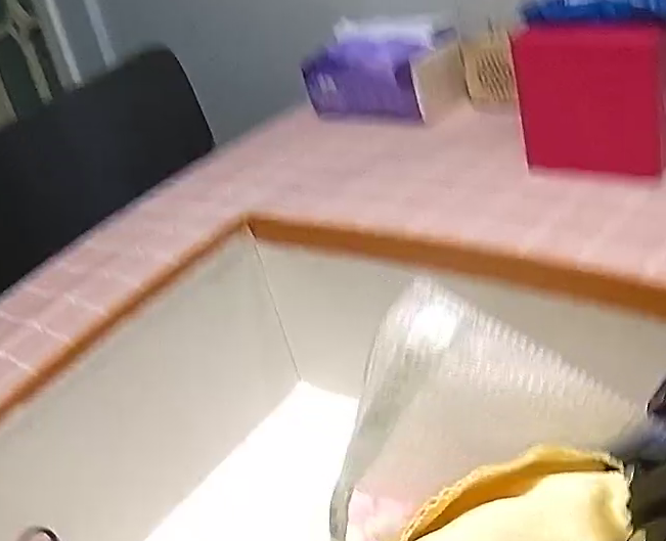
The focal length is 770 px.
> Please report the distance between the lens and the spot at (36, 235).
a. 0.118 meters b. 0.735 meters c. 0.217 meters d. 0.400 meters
b
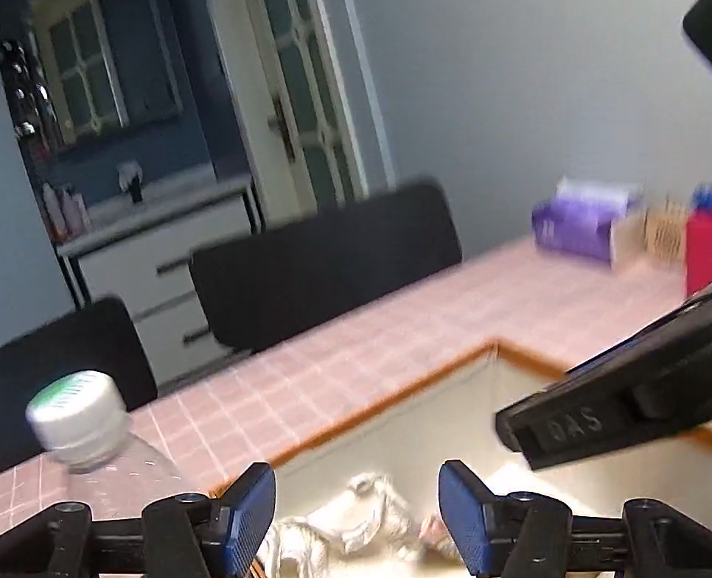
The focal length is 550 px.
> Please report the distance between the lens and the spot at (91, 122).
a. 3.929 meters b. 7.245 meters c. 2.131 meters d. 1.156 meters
c
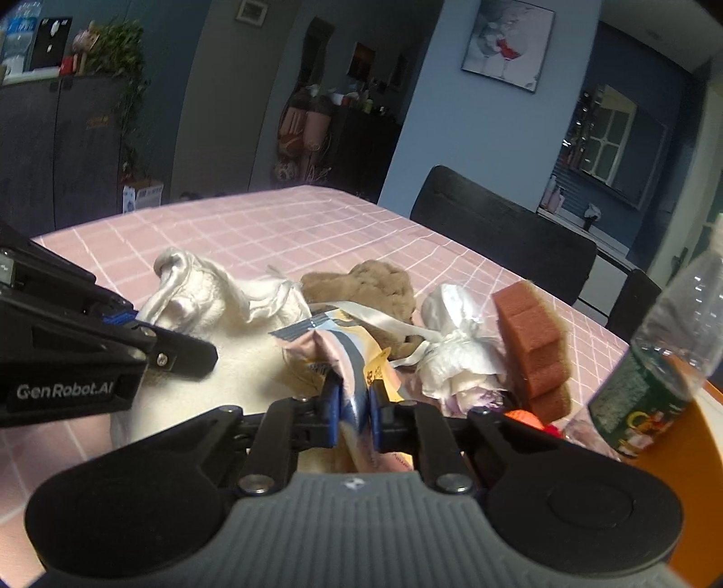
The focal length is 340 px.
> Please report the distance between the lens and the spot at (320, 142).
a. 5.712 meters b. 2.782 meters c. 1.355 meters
b
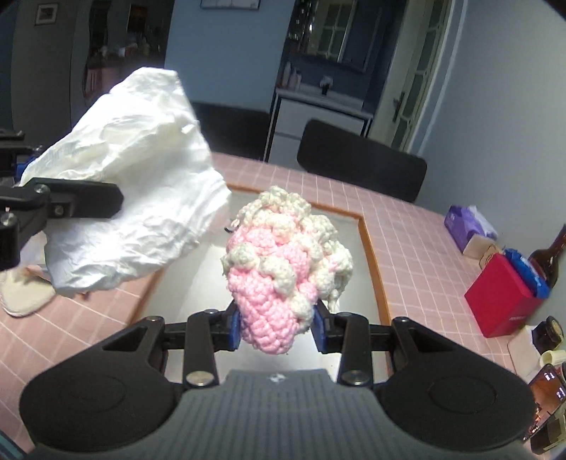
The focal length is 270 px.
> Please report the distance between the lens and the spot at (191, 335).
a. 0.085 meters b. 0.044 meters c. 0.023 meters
a
